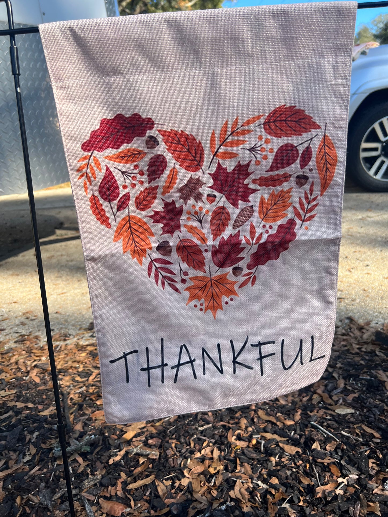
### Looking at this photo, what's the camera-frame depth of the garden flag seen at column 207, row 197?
That's 73 cm.

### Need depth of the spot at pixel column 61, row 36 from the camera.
The camera is 67 cm from the spot at pixel column 61, row 36.

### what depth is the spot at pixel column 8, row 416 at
Roughly 96 cm from the viewpoint.

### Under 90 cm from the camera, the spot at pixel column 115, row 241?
yes

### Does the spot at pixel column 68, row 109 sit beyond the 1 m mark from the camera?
no

